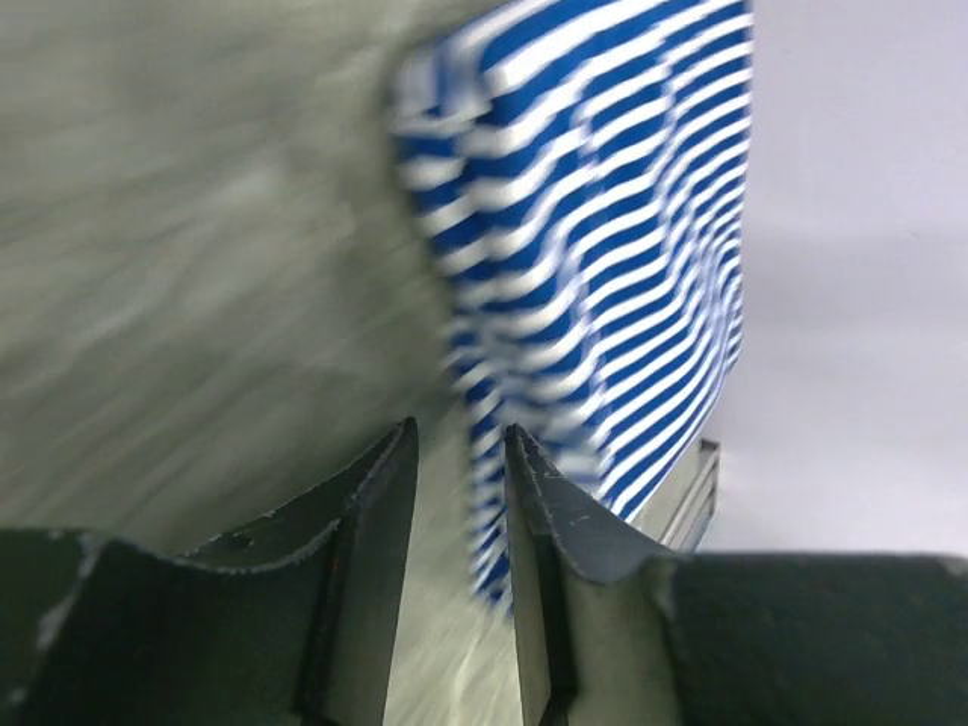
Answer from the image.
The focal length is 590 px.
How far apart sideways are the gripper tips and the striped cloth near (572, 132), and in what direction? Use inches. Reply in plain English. The left/right gap between the gripper fingers and the striped cloth measures 1.0 inches to the right.
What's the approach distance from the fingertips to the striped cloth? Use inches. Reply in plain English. The approach depth from the fingertips to the striped cloth is about 1.5 inches.
